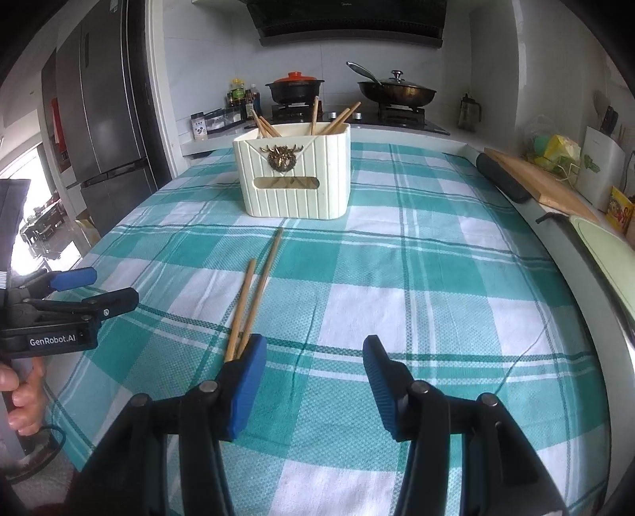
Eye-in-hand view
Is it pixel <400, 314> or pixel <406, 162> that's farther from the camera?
Pixel <406, 162>
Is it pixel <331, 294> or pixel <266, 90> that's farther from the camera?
Pixel <266, 90>
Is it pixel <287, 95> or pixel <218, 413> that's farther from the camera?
Pixel <287, 95>
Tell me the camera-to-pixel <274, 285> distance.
Approx. 25.8 centimeters
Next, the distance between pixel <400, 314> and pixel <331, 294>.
Approx. 7.2 centimeters
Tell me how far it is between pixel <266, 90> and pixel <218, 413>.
Approx. 144.1 centimeters
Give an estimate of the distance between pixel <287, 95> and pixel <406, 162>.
Approx. 61.4 centimeters
